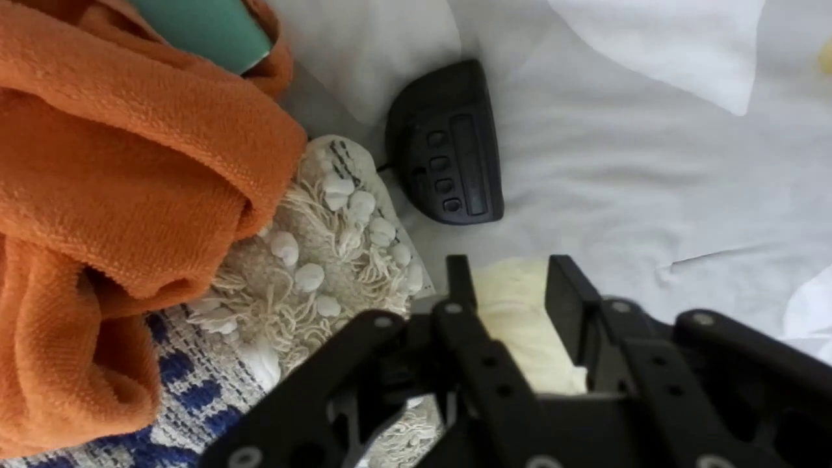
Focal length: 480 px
Side to side, the width of the black appliance is about 65 millimetres.
The nearer to the camera, of the orange cloth and the black appliance, is the orange cloth.
At its longest, the black appliance measures roughly 93 millimetres.
